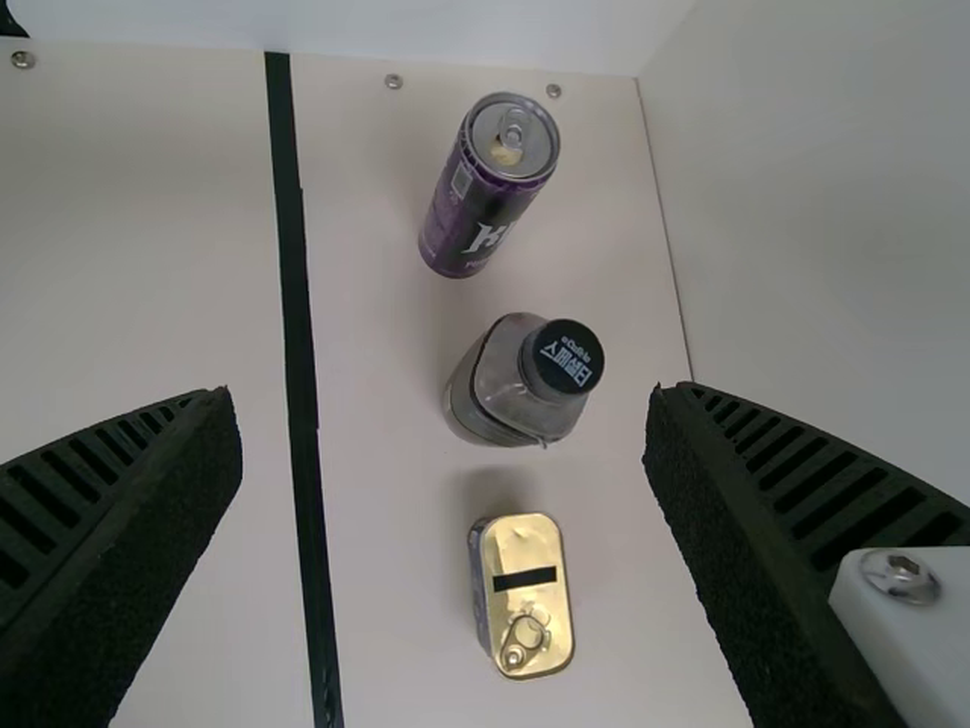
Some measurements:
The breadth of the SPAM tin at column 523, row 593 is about 6.0 cm.
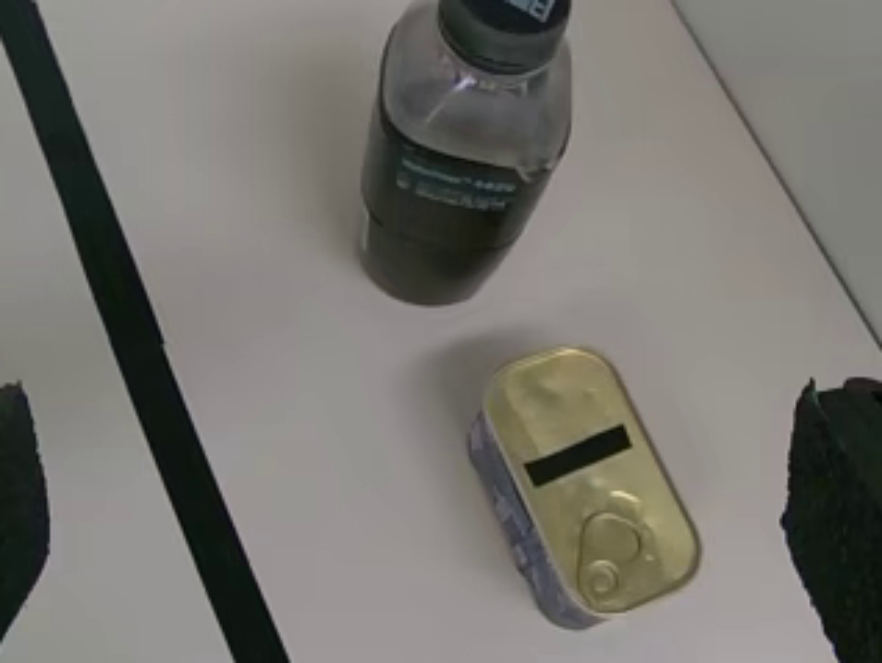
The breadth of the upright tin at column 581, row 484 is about 6.4 cm.
